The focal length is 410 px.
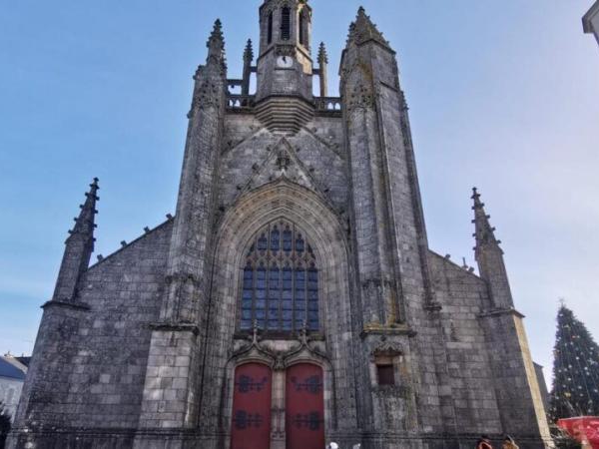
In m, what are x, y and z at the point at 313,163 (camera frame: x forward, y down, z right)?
(13.80, -2.07, 0.48)

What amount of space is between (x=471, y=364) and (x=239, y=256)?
693 centimetres

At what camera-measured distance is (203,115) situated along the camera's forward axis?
501 inches

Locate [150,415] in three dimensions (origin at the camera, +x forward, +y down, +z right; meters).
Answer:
(8.42, 3.98, -3.11)

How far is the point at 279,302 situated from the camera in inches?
467

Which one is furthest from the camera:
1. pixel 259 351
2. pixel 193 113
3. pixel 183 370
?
pixel 193 113

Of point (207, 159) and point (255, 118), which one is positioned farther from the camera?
point (255, 118)

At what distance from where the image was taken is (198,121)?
12590 mm

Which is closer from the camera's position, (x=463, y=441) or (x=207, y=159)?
(x=463, y=441)

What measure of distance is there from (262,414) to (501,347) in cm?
637

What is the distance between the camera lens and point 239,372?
10.9 meters

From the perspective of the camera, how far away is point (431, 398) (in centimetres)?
942

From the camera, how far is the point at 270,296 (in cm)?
1196

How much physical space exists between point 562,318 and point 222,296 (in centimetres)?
1877

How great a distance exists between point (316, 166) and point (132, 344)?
7.78m

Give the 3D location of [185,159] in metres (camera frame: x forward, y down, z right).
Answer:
(12.17, -1.97, -3.44)

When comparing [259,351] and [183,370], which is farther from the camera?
[259,351]

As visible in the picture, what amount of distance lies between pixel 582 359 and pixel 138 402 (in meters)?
20.1

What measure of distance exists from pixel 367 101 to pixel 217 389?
9664 mm

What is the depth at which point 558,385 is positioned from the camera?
19988mm

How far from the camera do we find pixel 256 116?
14.8 meters

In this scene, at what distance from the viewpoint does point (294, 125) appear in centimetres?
1450

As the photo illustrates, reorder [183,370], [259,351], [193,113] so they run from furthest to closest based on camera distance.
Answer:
[193,113]
[259,351]
[183,370]
